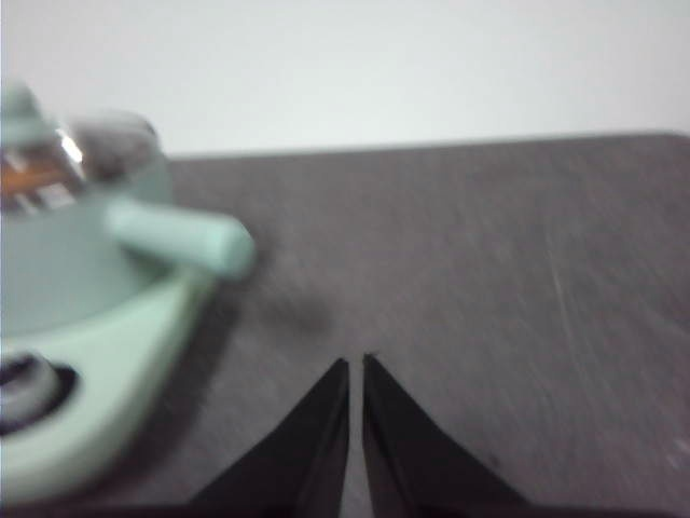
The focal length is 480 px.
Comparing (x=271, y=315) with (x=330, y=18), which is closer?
(x=271, y=315)

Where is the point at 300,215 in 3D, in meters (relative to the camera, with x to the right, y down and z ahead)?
(-0.059, -0.046, 0.533)

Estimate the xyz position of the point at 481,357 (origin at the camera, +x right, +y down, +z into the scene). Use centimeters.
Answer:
(8.7, 6.8, 33.2)

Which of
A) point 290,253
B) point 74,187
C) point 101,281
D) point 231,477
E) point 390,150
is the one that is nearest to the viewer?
point 231,477

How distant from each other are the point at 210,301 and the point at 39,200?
6.61 inches

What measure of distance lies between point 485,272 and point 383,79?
36.7 centimetres

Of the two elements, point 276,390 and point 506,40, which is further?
point 506,40

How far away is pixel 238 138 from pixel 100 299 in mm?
474

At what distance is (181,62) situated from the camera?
0.670 metres

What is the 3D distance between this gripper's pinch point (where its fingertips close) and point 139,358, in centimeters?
18.7

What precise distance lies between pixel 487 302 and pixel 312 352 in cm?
14.4

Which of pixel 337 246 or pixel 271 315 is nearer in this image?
pixel 271 315

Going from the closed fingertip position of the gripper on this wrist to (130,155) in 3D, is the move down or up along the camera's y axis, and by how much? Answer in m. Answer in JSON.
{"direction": "up", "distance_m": 0.091}

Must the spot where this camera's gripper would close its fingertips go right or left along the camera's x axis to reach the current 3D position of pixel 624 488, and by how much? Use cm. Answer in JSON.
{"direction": "right", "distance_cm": 13.6}

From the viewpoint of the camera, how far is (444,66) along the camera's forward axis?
0.659m

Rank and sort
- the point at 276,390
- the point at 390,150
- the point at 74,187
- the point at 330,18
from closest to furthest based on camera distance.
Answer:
the point at 74,187
the point at 276,390
the point at 330,18
the point at 390,150

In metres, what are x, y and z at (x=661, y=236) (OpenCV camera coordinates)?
(0.287, -0.019, 0.456)

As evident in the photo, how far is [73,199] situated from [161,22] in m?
0.484

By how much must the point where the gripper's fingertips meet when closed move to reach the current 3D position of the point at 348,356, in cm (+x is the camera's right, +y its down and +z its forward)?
(-0.5, 4.0, 21.6)

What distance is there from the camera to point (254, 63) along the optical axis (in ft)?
2.187

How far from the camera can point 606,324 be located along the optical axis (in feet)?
1.166

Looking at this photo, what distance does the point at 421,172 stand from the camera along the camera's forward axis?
626 mm

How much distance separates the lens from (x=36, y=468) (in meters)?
0.212

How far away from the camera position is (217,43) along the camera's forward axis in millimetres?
656

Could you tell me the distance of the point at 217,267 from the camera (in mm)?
254

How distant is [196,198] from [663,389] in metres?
0.500

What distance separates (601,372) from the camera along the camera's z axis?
31.5 centimetres
